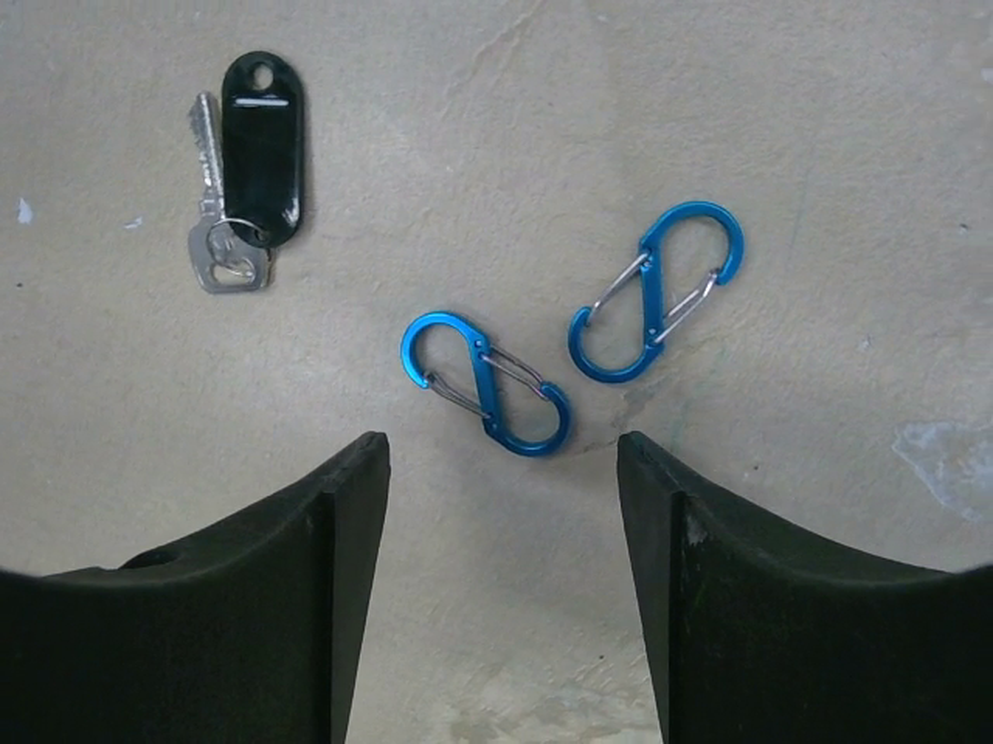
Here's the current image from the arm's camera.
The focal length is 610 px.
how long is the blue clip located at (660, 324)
5.2 cm

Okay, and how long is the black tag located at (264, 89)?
4.9 cm

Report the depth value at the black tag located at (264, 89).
15.5 cm

